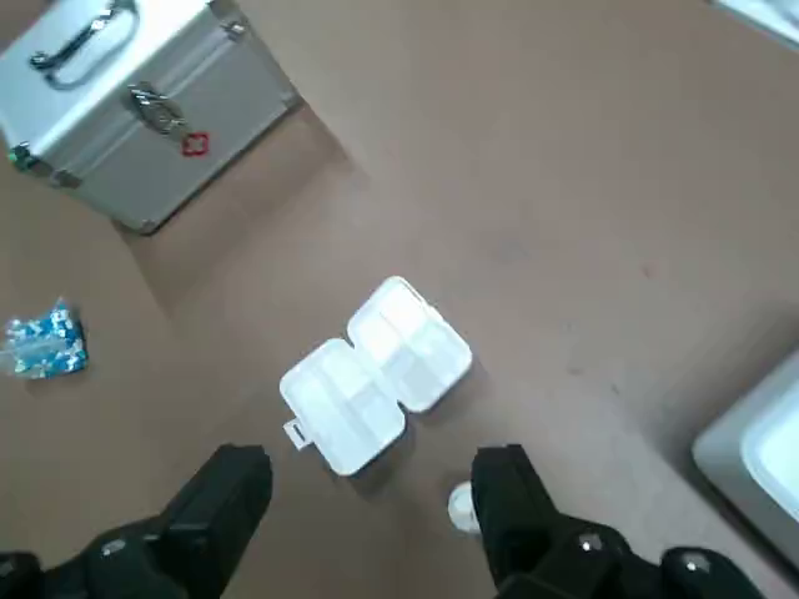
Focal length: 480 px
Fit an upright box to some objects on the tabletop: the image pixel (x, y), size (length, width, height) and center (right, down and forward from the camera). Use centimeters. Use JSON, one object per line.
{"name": "white plastic container", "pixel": [345, 398], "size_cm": [16.1, 10.9, 2.7], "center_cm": [-2.4, 6.9, 42.8]}

